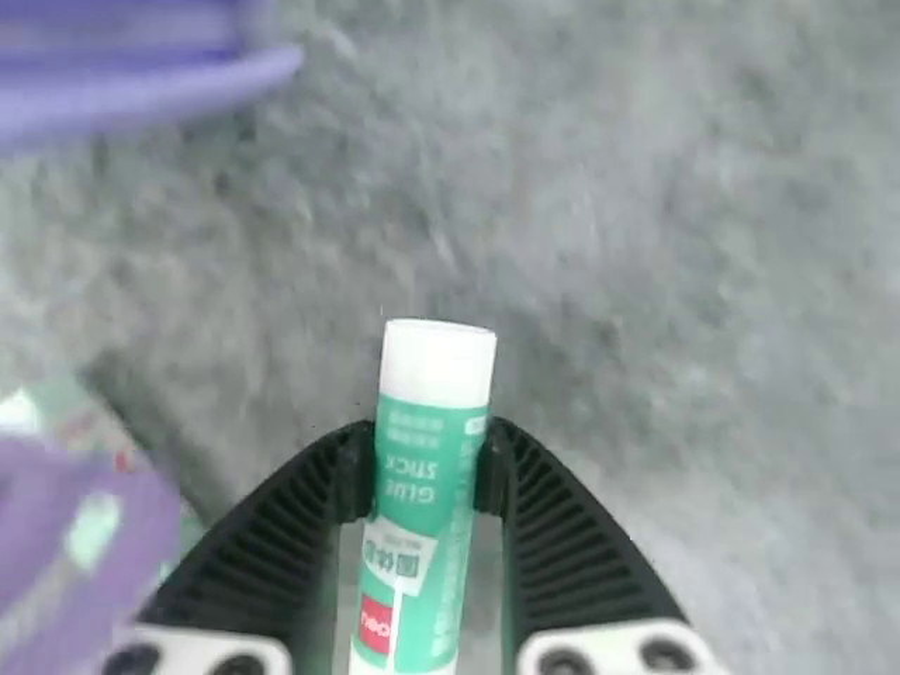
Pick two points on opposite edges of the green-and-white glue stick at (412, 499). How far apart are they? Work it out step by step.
Physical size ~ 1.9 cm
Opposite edges: (373, 495), (474, 506)
Apparent size = sqrt((474 - 373)**2 + (506 - 495)**2) = 102 px
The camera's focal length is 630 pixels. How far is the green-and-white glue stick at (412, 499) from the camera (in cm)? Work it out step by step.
Distance from the camera = focal length * physical size / apparent size = 630 * 1.9 / 102 = 11.7 cm
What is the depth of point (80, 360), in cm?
14.3
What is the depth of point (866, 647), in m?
0.141
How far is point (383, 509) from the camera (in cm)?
12.0
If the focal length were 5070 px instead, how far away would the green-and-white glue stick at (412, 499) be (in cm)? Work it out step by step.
Distance from the camera = focal length * physical size / apparent size = 5070 * 1.9 / 102 = 94.4 cm
